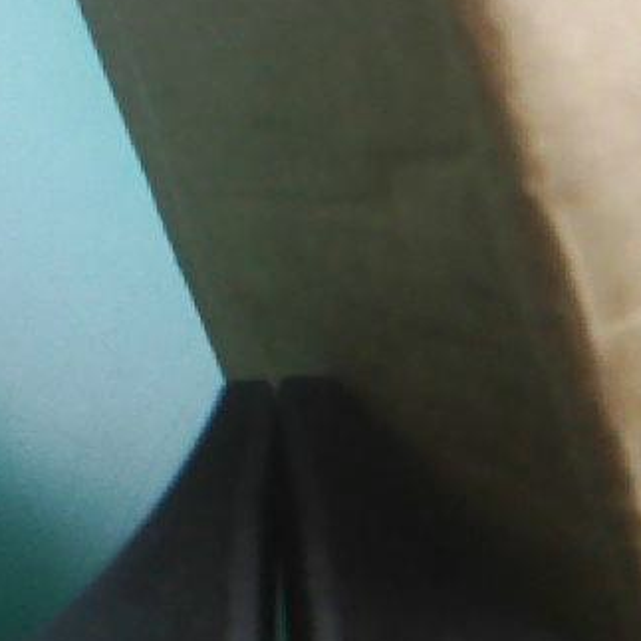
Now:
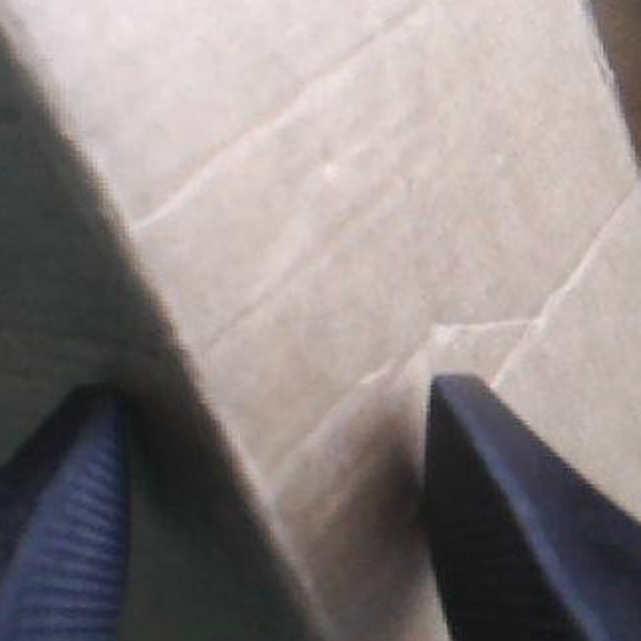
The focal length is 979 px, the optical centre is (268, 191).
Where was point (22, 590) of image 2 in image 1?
on the gripper
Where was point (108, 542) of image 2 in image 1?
on the gripper
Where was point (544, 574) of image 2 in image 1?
on the gripper
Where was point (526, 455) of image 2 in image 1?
on the gripper
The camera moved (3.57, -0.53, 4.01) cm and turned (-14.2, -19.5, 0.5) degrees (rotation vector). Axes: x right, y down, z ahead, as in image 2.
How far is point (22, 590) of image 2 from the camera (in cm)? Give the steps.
Match in image 1: it moves with the camera, so can't triangulate
Depth ≈ 7.7 cm
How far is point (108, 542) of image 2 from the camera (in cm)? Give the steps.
Match in image 1: it moves with the camera, so can't triangulate
Depth ≈ 10.5 cm
